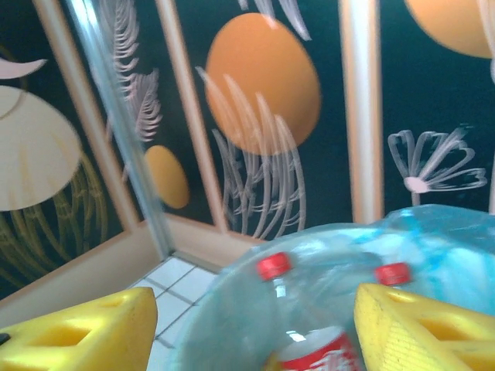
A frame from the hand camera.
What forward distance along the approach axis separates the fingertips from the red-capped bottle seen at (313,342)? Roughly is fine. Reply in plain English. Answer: 9 cm forward.
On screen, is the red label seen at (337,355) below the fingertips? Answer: Yes.
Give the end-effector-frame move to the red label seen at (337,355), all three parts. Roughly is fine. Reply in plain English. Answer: It's 7 cm right, 15 cm down and 9 cm forward.
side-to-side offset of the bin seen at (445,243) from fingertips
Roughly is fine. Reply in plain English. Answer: For the bin seen at (445,243): 17 cm right.
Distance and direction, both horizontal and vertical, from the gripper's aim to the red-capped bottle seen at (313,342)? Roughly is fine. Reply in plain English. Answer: The move is 5 cm right and 14 cm down.
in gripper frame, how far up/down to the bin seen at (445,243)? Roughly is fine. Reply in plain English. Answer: For the arm to point straight at the bin seen at (445,243), its up/down shift in the gripper's own frame is 8 cm down.
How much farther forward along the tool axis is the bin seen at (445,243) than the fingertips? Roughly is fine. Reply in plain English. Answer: The bin seen at (445,243): 14 cm.
